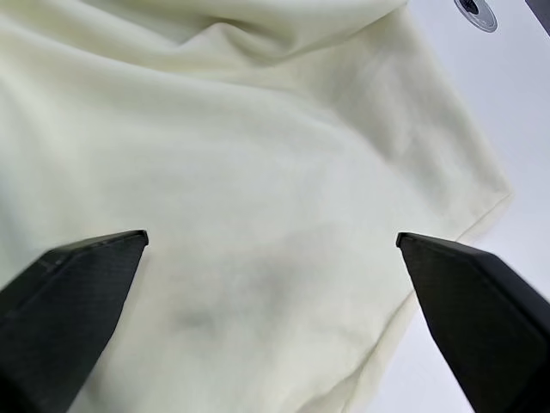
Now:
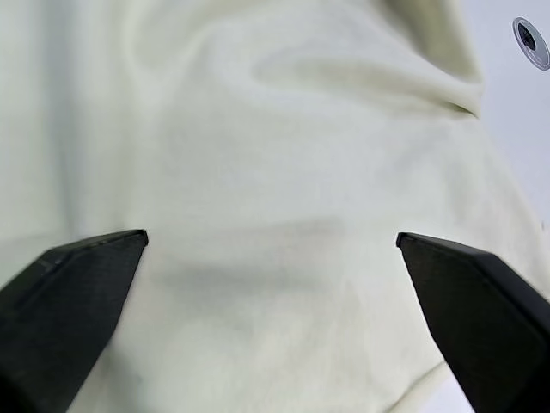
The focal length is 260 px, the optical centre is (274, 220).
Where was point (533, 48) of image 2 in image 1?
[475, 12]
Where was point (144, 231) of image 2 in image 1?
on the gripper
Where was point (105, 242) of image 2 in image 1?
on the gripper
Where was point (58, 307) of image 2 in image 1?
on the gripper
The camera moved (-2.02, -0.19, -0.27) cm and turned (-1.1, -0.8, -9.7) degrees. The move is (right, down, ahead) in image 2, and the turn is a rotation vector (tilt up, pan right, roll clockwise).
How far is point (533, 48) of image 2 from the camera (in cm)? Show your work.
Same point in image 1: (475, 12)
Lens distortion: too large to triangulate
Depth by eye ≈ 25.6 cm
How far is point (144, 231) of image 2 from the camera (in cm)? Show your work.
Same point in image 1: it moves with the camera, so can't triangulate
Depth by eye ≈ 10.1 cm
